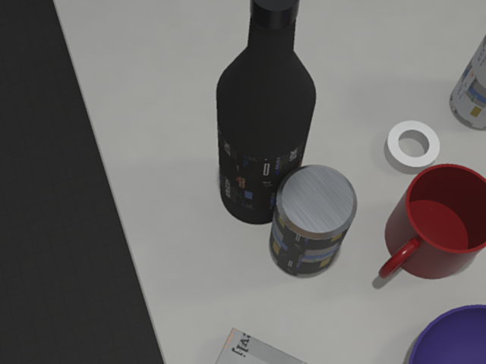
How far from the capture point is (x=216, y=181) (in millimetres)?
657

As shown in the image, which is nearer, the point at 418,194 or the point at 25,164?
the point at 418,194

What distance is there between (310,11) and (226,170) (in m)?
0.284

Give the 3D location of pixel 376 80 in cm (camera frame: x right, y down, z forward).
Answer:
(14.8, -11.3, 71.0)

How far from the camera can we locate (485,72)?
0.609 metres

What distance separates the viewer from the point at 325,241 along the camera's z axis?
1.693 feet

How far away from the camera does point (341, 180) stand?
1.724 feet

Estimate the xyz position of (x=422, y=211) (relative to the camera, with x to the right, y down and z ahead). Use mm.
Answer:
(180, 30, 643)

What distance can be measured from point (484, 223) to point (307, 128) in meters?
0.212

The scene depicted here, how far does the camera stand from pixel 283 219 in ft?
1.689

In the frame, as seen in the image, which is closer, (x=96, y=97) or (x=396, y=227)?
(x=396, y=227)

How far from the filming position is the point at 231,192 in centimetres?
58.9

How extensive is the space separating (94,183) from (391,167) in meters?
0.960

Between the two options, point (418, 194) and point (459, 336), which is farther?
point (418, 194)

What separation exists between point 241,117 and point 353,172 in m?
0.235

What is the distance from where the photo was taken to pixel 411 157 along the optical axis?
65.0 centimetres

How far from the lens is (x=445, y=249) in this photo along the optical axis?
54.4cm

